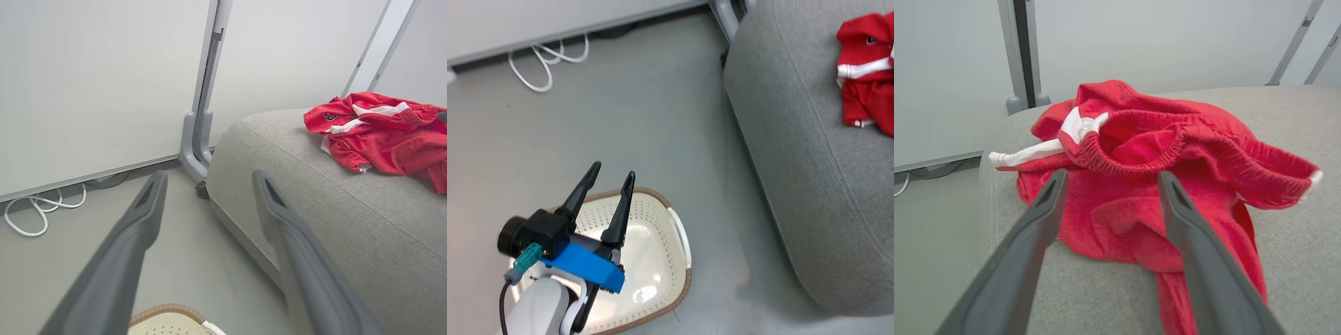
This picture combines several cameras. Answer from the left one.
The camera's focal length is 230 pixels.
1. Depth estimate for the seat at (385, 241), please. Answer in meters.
Approximately 0.324 meters
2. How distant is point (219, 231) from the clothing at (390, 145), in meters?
Approximately 0.478 meters
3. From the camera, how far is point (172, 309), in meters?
Approximately 0.339 meters
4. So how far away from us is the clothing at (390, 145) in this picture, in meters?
Approximately 0.383 meters
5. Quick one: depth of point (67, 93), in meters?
Approximately 0.489 meters
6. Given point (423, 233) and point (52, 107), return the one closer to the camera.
Point (423, 233)
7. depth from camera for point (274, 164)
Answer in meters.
Approximately 0.450 meters
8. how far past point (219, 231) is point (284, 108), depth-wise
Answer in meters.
Approximately 0.439 meters
